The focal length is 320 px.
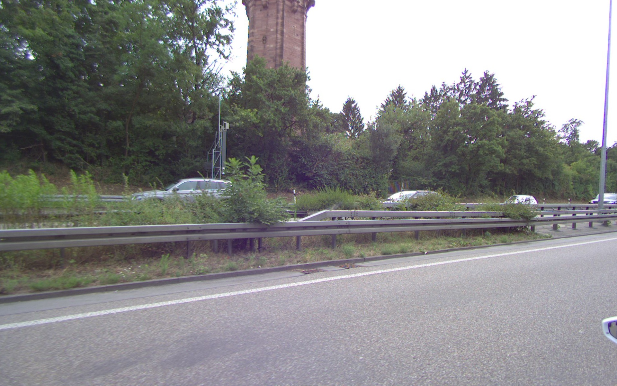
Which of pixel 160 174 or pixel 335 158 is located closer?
pixel 160 174

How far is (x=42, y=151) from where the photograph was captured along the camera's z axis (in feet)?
64.5

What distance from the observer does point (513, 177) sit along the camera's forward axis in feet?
150

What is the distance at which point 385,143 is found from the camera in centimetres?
3007

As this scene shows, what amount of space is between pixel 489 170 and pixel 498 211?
3900cm

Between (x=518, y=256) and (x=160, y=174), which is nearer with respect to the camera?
(x=518, y=256)

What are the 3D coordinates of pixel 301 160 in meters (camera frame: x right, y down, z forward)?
(-0.81, -2.90, 27.01)

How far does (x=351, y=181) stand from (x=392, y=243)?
68.6ft

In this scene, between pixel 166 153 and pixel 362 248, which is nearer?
pixel 362 248

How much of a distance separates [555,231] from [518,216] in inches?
103

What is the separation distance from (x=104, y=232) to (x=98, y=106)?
18.3 metres

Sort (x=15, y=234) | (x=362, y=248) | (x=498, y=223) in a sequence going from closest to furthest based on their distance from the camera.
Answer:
(x=15, y=234)
(x=362, y=248)
(x=498, y=223)

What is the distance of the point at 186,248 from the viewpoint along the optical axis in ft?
20.5

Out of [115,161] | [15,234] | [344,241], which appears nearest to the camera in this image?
[15,234]

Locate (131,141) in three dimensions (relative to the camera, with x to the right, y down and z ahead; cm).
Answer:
(-1200, -345, 2118)

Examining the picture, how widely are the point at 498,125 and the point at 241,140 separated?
36339 millimetres

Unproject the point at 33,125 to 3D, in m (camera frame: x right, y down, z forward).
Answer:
(-16.46, -3.96, 18.75)

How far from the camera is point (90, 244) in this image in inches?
217

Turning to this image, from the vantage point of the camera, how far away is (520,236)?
37.1ft

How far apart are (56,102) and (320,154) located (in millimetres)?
18800

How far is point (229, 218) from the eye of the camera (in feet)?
21.8

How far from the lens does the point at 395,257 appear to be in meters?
7.49

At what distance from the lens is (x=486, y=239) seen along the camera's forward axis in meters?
10.3
